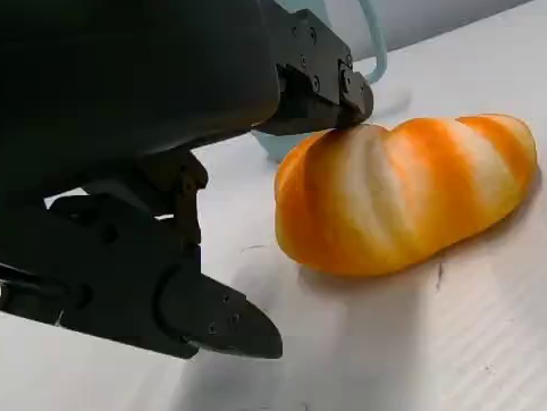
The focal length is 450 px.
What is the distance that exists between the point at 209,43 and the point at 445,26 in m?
0.423

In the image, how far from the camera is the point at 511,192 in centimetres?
15.5

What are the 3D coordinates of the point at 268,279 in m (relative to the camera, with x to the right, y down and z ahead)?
(-0.002, 0.034, 0.203)

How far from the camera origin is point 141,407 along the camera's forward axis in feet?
0.553

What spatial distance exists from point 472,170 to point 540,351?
0.207 ft

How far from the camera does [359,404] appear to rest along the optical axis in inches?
4.98

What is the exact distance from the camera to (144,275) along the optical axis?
101 mm

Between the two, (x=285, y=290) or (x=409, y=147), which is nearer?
(x=409, y=147)

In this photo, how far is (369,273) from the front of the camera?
16.1cm

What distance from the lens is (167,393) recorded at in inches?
6.65

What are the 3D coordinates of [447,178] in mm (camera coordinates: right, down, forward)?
(60, -9, 152)

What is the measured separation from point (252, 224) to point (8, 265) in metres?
0.184

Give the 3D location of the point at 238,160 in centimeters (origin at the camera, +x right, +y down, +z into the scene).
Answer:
(-2.8, -3.6, 36.3)

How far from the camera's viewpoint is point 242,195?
0.300 metres

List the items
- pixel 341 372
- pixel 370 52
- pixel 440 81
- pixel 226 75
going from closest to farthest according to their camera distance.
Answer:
1. pixel 226 75
2. pixel 341 372
3. pixel 440 81
4. pixel 370 52

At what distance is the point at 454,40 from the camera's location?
37.7cm

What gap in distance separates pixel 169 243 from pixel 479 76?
261mm

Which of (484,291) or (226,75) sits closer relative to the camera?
(226,75)

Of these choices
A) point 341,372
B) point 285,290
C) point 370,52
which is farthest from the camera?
point 370,52

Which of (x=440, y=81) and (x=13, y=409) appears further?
(x=440, y=81)

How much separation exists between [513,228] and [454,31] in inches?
11.80

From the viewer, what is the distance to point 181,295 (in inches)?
4.22

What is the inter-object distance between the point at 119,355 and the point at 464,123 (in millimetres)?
178
